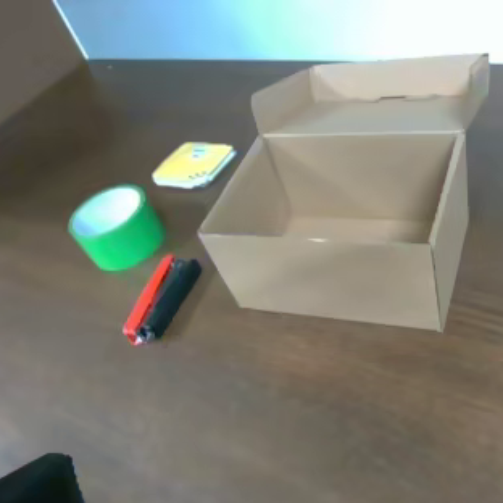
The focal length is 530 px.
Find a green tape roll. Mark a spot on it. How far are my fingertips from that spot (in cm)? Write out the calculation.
Where the fingertips would meet: pixel (328, 480), depth ≈ 9.5 cm
Green tape roll: pixel (116, 231), depth ≈ 54.9 cm
Forward = object depth − fingertip depth = 54.9 − 9.5 = 45.4 cm
Right of the fingertips ≈ -22.3 cm
Down from the fingertips ≈ -9.5 cm
Distance = √(forward² + right² + down²) = √(45.4² + (-22.3)² + (-9.5)²) = 51.5 cm
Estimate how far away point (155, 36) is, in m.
0.947
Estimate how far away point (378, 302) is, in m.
0.426
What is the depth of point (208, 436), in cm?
41.6
